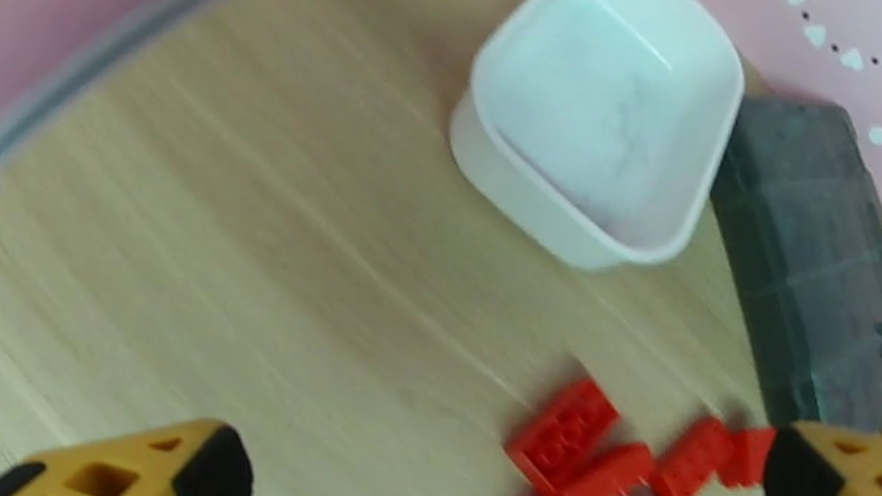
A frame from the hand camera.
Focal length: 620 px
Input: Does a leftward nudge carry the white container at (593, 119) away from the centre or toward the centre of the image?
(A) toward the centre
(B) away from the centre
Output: A
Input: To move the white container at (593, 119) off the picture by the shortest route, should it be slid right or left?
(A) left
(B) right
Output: B
